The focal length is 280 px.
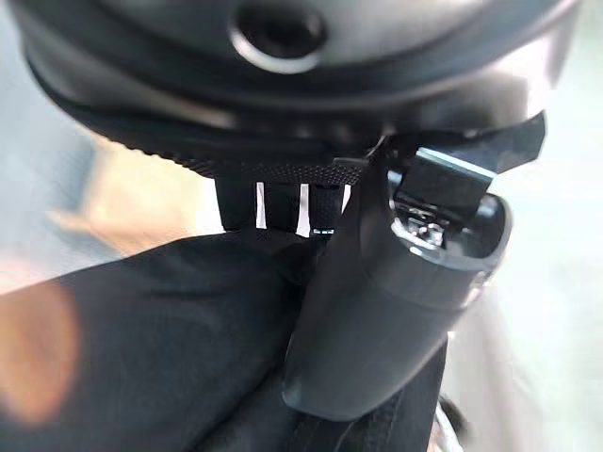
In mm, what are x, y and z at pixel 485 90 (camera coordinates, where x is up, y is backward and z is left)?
(25, -50, -30)

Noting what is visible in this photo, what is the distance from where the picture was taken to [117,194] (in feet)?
2.84

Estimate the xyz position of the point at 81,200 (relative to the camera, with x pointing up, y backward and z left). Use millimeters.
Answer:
(112, -867, 709)

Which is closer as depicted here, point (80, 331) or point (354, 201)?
point (354, 201)

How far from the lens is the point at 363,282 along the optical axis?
0.07 meters

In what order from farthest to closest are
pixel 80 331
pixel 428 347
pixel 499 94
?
pixel 80 331 → pixel 428 347 → pixel 499 94

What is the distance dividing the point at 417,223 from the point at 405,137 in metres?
0.02

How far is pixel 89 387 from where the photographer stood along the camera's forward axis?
0.304 ft

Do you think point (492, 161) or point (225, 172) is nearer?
point (492, 161)

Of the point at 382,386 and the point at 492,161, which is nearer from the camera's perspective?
the point at 492,161

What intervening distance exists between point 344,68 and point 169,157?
4.8cm

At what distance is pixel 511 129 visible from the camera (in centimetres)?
6.2

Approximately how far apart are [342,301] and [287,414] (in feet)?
0.16

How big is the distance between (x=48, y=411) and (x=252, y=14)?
12.5 cm

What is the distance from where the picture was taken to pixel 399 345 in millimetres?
72

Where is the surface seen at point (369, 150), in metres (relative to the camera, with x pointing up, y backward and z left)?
(0.021, -0.069, -0.013)

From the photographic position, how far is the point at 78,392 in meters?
0.09

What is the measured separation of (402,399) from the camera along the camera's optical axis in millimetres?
96

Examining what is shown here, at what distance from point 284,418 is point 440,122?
3.70 inches

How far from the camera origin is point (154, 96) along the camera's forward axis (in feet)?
0.18

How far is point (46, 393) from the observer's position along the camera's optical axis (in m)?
0.09

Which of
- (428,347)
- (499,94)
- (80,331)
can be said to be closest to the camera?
(499,94)

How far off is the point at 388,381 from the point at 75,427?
0.319ft
